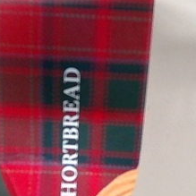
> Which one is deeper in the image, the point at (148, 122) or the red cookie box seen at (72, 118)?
point at (148, 122)
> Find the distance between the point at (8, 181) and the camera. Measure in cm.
9.5
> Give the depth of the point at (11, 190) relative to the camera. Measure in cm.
9.6
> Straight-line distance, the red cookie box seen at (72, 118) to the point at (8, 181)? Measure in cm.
2.5
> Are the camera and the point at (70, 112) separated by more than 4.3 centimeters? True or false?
True.
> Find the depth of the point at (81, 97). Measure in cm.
9.0
